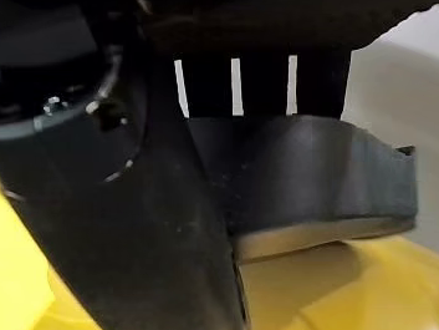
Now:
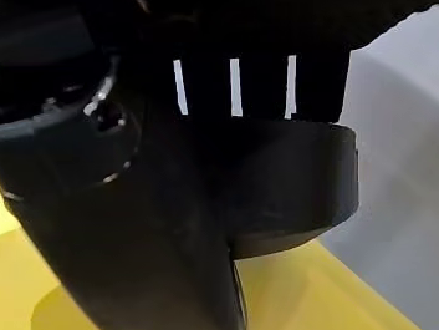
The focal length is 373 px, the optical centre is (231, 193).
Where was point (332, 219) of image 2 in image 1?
on the gripper
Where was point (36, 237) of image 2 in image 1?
on the gripper
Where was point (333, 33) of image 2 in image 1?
on the gripper
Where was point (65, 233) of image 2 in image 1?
on the gripper
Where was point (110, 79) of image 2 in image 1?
on the gripper
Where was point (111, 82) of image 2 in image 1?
on the gripper
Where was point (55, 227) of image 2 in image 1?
on the gripper
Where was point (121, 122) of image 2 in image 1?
on the gripper
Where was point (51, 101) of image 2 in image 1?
on the gripper
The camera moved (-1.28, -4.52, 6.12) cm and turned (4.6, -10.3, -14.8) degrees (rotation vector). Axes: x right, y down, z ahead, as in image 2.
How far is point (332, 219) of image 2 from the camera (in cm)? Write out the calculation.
Same point in image 1: it moves with the camera, so can't triangulate
Estimated depth ≈ 9.7 cm
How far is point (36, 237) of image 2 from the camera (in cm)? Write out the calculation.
Same point in image 1: it moves with the camera, so can't triangulate
Estimated depth ≈ 6.8 cm
